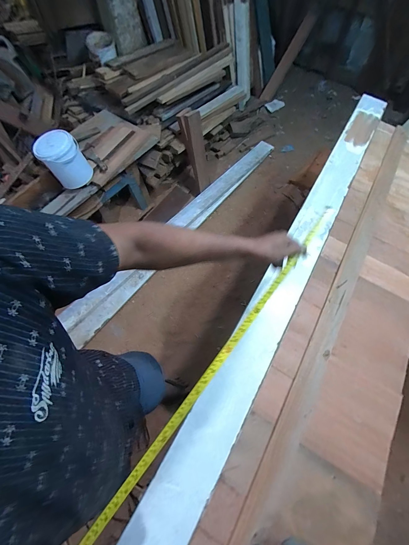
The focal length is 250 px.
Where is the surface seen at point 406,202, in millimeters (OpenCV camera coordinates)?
(833, -289, 1028)

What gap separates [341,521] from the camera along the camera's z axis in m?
0.565

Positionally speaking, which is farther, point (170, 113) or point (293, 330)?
point (170, 113)

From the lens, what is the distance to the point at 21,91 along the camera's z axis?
170.5 centimetres

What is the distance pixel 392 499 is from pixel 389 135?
6.059 ft

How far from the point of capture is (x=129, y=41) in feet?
6.192

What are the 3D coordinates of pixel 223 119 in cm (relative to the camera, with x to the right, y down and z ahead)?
(14.3, -117.1, 189.6)

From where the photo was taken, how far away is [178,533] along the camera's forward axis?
0.518 metres

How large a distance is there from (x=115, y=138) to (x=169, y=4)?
138.2 centimetres

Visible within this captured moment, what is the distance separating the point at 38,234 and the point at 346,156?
1206 mm

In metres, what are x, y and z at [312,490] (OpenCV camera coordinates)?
(0.258, 0.519, 0.593)

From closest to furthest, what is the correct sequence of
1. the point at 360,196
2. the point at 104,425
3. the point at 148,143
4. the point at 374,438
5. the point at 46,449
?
the point at 46,449
the point at 104,425
the point at 374,438
the point at 360,196
the point at 148,143

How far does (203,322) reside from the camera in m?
1.499

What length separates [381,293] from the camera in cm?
83.5

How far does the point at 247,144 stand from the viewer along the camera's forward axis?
2221mm

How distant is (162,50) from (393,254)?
82.99 inches

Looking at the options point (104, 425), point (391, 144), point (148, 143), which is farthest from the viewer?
point (148, 143)

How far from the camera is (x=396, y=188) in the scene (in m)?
1.060

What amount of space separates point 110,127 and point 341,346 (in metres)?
1.769

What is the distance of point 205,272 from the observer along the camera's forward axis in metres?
1.680

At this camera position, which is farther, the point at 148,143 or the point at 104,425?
the point at 148,143

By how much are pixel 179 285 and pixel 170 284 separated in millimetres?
57

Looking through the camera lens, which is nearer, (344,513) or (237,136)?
(344,513)
